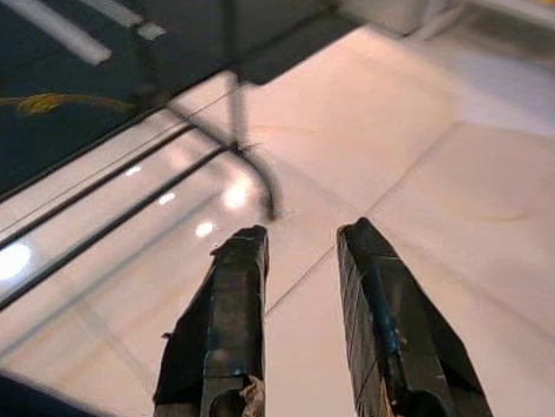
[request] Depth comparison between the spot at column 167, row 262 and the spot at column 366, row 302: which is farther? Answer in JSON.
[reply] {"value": "spot at column 167, row 262"}
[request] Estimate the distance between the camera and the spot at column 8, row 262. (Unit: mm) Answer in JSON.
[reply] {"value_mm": 964}
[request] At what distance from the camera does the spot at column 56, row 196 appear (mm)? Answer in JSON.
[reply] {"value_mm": 1065}
